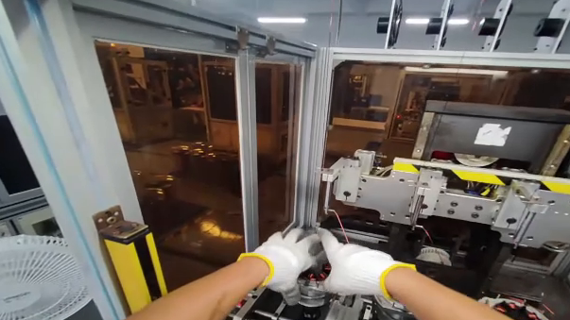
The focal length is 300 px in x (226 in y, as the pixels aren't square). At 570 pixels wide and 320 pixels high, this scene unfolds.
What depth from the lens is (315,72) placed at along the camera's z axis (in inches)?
36.19

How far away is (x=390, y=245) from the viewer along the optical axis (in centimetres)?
67.3

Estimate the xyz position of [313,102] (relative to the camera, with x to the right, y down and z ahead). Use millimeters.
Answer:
(95, -244, 967)

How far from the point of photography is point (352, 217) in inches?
39.03

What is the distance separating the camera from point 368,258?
0.374 m

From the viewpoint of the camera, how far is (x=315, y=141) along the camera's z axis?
1044mm

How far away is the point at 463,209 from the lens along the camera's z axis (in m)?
0.544

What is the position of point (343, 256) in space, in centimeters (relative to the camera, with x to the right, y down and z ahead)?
(7.8, 17.0, 37.5)

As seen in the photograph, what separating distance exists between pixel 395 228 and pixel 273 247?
1.160 feet

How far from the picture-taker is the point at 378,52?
90.8 cm

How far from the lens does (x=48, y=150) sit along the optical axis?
0.295 m

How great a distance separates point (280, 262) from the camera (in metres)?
0.407

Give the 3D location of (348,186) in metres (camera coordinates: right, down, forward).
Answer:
(0.133, 0.073, 0.603)
